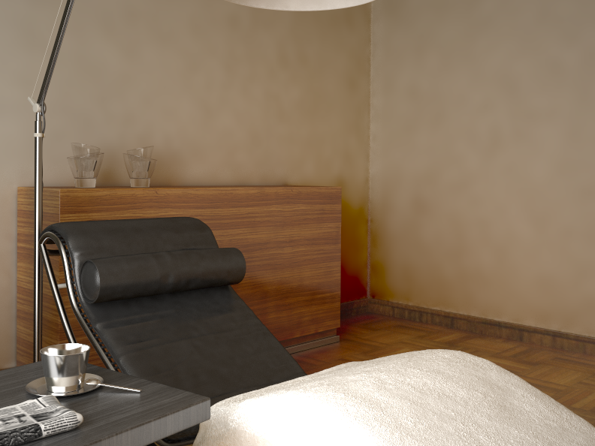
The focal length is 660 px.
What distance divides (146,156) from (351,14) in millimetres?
2083

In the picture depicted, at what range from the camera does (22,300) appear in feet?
9.62

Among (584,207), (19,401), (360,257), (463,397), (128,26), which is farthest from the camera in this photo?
(360,257)

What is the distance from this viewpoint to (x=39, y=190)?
2.31m

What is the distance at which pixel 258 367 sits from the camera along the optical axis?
81.8 inches

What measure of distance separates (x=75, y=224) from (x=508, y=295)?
2.70 metres

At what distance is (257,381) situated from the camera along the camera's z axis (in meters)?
2.02

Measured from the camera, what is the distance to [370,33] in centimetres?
459

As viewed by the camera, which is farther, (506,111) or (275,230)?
(506,111)

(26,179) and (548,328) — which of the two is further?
(548,328)

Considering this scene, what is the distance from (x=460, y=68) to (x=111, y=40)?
7.00ft

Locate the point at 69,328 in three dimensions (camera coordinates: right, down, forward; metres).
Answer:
(-0.70, 0.32, 2.09)

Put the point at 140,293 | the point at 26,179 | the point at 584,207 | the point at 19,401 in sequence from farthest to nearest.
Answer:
1. the point at 584,207
2. the point at 26,179
3. the point at 140,293
4. the point at 19,401

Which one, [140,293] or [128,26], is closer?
[140,293]

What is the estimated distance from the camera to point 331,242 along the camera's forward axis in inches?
149

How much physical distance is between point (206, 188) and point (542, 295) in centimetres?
203

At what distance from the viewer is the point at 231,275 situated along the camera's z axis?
2.30 metres

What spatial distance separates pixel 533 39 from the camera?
12.3 feet

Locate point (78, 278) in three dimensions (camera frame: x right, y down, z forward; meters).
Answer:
(-0.67, 0.17, 2.06)

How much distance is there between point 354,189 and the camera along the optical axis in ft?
15.0

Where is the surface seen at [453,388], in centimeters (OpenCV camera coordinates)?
(34, 36, 148)

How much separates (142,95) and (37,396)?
2268 millimetres

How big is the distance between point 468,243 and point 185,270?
2.44 m
